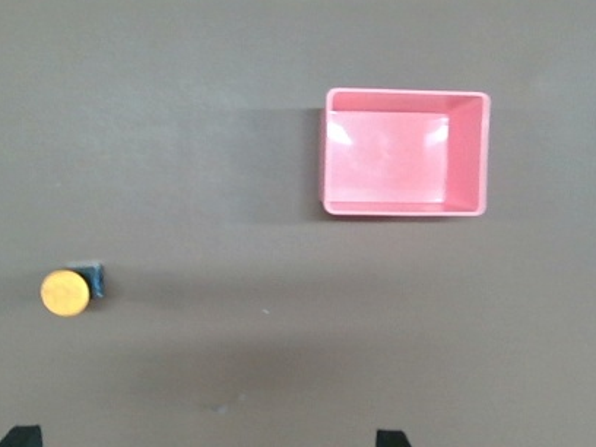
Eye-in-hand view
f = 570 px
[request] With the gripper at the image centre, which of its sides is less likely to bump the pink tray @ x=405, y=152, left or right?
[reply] Left.
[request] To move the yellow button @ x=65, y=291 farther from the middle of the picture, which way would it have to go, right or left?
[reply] Left.
